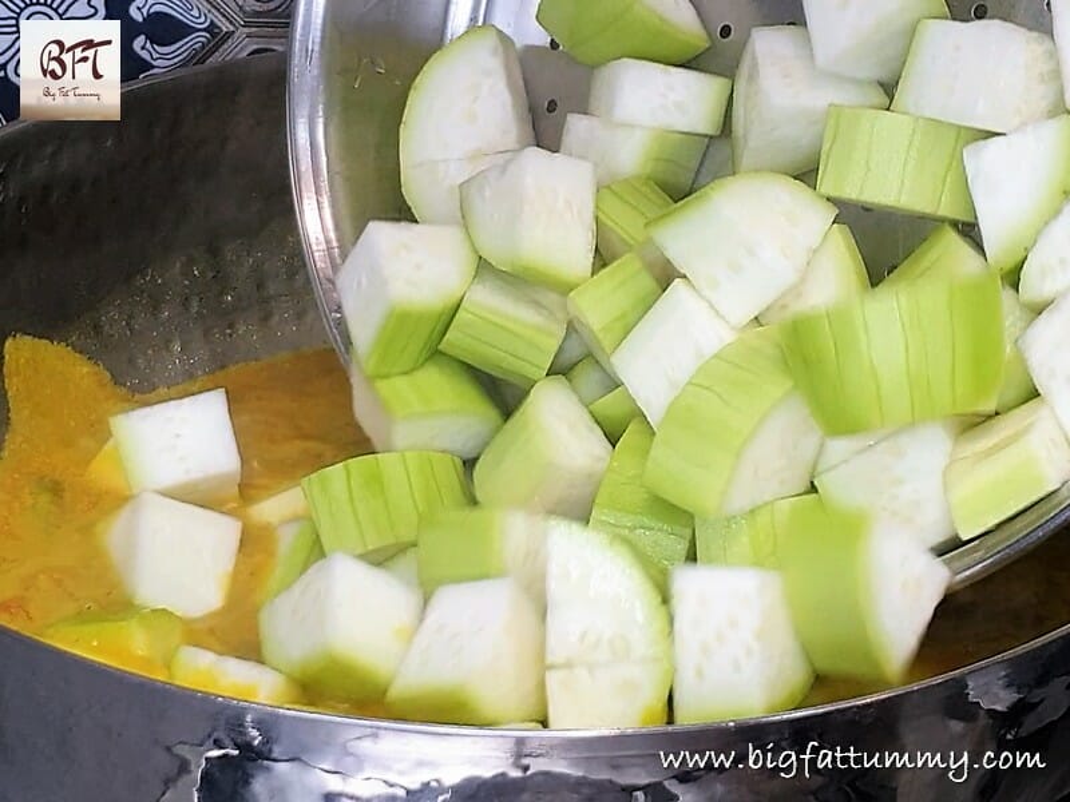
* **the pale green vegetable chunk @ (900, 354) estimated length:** 42mm.
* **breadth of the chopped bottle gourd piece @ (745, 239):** 35mm.
